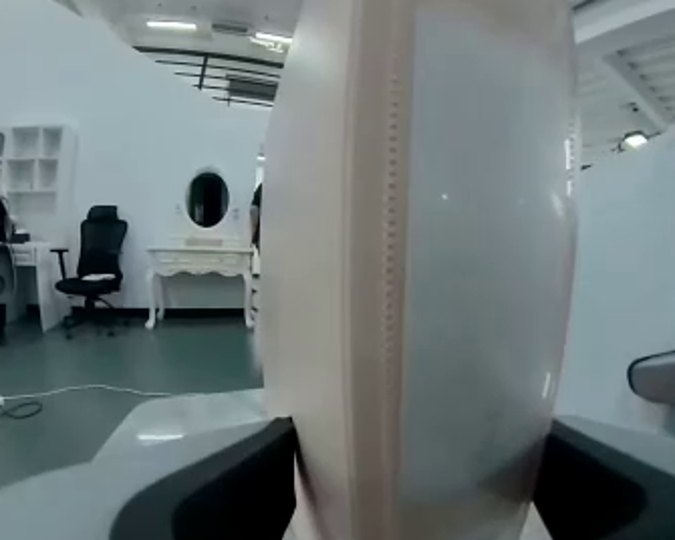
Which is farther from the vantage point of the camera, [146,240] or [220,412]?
[146,240]

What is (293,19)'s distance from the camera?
19.313 ft

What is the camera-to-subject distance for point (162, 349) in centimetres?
231.8

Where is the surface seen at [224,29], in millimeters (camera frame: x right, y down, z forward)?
(-2861, -5450, 5990)

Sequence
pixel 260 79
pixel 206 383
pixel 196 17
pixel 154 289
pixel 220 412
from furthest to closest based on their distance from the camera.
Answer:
pixel 196 17
pixel 260 79
pixel 154 289
pixel 206 383
pixel 220 412

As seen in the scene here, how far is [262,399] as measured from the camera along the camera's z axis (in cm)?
41.8

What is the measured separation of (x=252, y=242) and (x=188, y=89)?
5.872 feet

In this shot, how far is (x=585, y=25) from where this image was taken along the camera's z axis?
116.9 centimetres

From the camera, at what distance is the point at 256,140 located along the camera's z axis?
3.26m

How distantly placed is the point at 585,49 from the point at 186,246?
3731mm

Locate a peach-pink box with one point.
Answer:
[410, 271]

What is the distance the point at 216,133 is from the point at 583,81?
367.7 centimetres

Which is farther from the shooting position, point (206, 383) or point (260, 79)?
point (260, 79)

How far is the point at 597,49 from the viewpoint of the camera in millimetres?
1227

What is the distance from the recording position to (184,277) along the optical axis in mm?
3091

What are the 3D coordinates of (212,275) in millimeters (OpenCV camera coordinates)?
(-1288, 51, 3148)

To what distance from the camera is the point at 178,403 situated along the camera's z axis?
391mm

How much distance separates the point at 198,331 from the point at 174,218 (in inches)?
45.68
